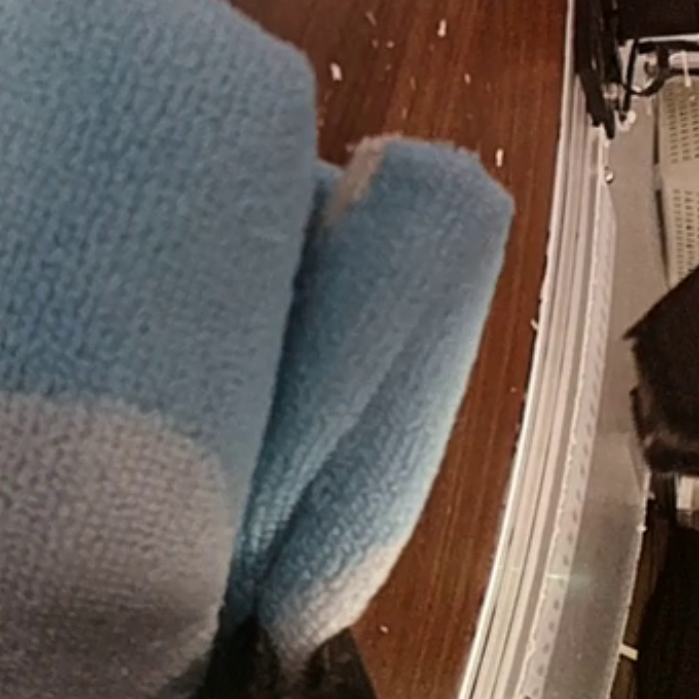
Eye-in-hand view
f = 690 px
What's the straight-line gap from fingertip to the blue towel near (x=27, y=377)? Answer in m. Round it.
0.06

